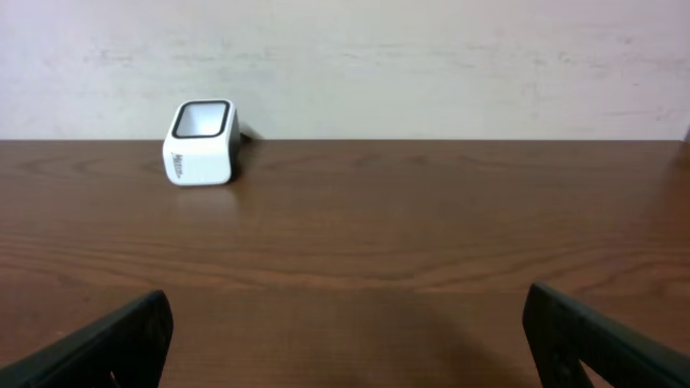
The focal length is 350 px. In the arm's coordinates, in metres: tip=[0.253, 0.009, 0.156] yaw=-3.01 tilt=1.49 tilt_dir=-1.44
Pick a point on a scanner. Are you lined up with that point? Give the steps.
Scanner: at (199, 142)
Spot straight below the gripper: below the picture
Gap right in the picture: about -0.191 m
Gap up in the picture: about 0.361 m
Picture right, in the arm's axes = (cos(yaw), sin(yaw)) = (cos(-3.01), sin(-3.01)) = (-0.991, -0.131)
Picture up, in the arm's axes = (-sin(yaw), cos(yaw)) = (0.131, -0.991)
Move = gap right * picture right + gap up * picture up = -0.191 * (-0.991, -0.131) + 0.361 * (0.131, -0.991) = (0.237, -0.333) m
Target = tip + move = (0.253, 0.009) + (0.237, -0.333) = (0.490, -0.324) m
Length of the move = sqrt(0.237^2 + (-0.333)^2) = 0.409 m
Lined up (within 0.02 m)? 0.409 >= 0.02, so no
